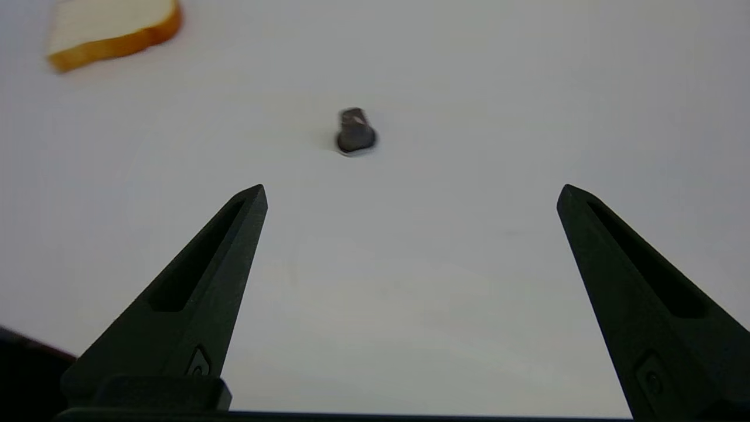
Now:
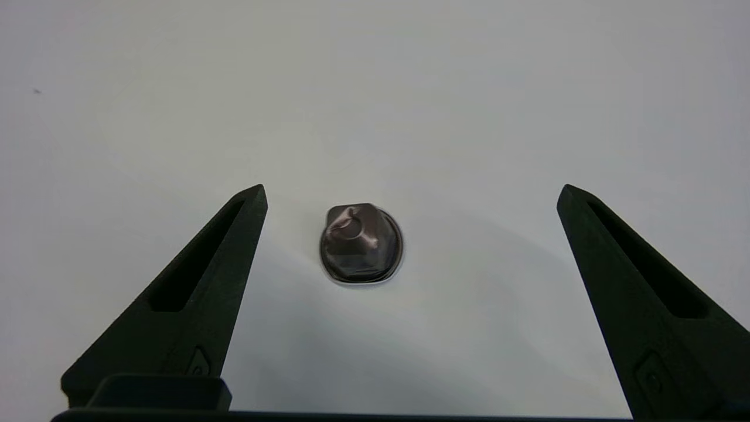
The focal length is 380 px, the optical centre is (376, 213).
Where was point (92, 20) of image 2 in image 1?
[159, 83]
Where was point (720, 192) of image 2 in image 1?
[516, 93]
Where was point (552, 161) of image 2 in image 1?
[437, 95]
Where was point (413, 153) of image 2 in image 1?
[367, 106]
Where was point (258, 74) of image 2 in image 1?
[271, 89]
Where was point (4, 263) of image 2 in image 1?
[153, 196]
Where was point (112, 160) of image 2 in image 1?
[199, 141]
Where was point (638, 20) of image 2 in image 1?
[465, 34]
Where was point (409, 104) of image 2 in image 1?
[359, 86]
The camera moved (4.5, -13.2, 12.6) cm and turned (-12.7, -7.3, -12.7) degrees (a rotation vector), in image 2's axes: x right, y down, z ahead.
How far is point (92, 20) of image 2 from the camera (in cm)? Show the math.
Same point in image 1: (159, 83)
Lens distortion: small
With the camera's turn undone = (159, 83) rotated by (12.7, 7.3, 12.7) degrees = (242, -53)
Disparity in x = 242 − 92 = 150 px
Pixels from centre = 242 − 376 = -134 px
Depth = (focal length × move right − pixels from centre × move ahead) / disparity = (380 × 4.5 − (-134) × 12.6) / 150 = (1710 − (-1688.4)) / 150 = 3398.4 / 150 = 22.7 cm
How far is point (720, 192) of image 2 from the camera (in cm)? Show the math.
Same point in image 1: (516, 93)
Lens distortion: small
With the camera's turn undone = (516, 93) rotated by (12.7, 7.3, 12.7) degrees = (629, 27)
Disparity in y = 27 − 192 = -165 px
Pixels from centre = 27 − 213 = -186 px
Depth = (focal length × move down − pixels from centre × move ahead) / disparity = (380 × (-13.2) − (-186) × 12.6) / (-165) = (-5016 − (-2343.6)) / (-165) = -2672.4 / (-165) = 16.2 cm
